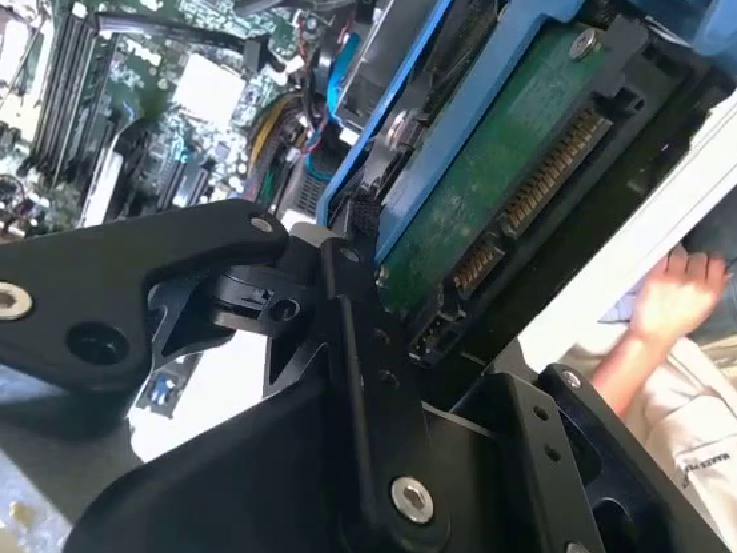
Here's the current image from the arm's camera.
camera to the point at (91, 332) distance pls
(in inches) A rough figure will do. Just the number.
3
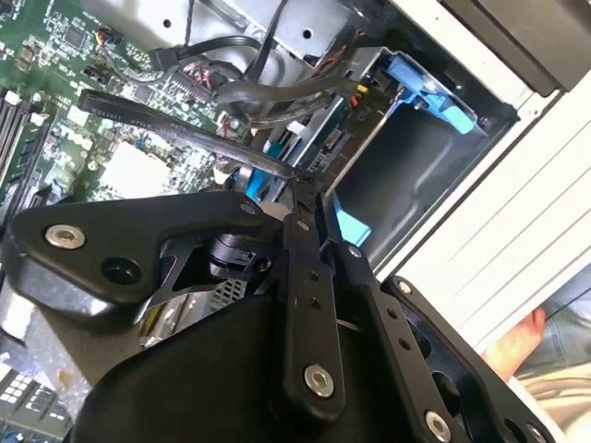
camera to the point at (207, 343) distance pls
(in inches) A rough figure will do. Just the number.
3
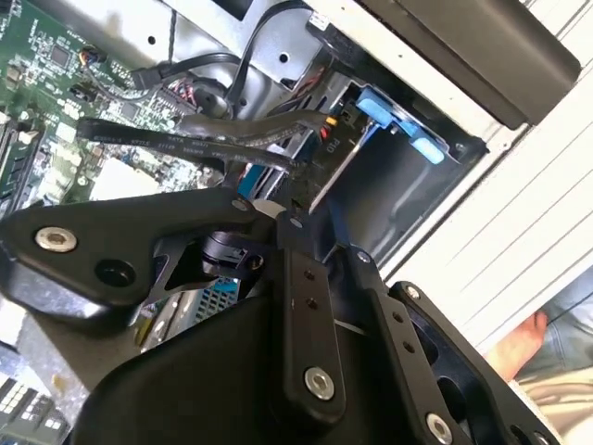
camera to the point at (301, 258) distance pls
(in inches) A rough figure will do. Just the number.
4
